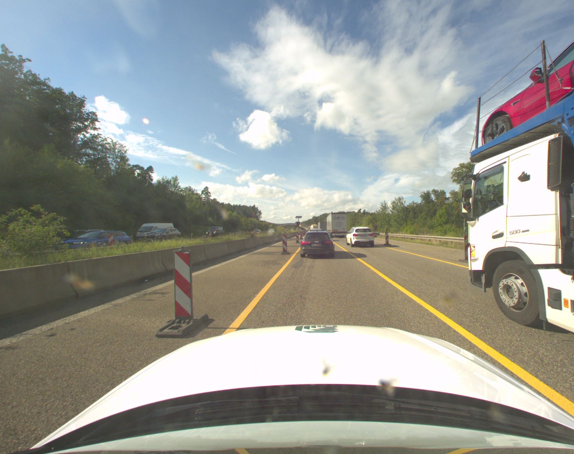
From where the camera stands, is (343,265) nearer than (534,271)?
No

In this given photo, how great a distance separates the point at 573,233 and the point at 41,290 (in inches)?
360

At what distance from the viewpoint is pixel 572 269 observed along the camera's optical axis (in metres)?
3.00

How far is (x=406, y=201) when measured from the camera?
64.4 m

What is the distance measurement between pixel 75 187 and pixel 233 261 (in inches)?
1112

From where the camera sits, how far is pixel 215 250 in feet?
48.9

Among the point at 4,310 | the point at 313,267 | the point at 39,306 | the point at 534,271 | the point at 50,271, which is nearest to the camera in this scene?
the point at 534,271

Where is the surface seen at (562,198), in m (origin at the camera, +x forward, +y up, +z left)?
(2.86, 0.34, -3.43)

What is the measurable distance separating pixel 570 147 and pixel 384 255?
11253 millimetres

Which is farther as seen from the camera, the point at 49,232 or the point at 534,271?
the point at 49,232

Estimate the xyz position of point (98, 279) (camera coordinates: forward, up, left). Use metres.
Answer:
(7.24, -1.34, 4.80)

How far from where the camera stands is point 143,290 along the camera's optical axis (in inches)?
279

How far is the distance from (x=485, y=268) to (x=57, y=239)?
33.3ft

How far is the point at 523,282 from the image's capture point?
3519 mm

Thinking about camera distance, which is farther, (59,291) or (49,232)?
(49,232)

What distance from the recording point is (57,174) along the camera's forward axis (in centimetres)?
2843

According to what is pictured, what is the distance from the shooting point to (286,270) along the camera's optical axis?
9670 millimetres

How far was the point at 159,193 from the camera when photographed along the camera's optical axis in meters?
81.3

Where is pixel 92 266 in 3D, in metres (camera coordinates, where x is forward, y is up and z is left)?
(7.14, -1.00, 4.88)

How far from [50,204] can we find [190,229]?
32.6 m

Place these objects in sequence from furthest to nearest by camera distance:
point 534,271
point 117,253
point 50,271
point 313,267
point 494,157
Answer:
point 313,267 → point 117,253 → point 50,271 → point 494,157 → point 534,271

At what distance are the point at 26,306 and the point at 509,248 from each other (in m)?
8.65

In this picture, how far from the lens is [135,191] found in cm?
4130
